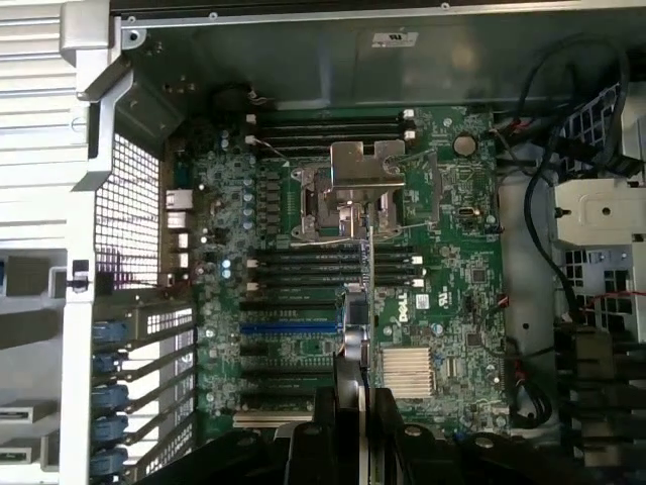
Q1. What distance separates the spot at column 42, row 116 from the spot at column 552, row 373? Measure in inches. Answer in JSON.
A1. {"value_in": 22.4}

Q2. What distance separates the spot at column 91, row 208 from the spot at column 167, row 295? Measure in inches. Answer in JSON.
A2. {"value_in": 5.0}

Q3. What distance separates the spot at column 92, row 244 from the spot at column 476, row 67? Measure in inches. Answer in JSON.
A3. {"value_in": 11.9}

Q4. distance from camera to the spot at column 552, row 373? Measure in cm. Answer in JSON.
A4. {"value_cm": 35.2}

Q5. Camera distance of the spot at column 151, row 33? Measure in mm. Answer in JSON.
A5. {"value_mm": 245}

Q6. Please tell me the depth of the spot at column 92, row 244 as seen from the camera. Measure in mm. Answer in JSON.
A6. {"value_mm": 228}

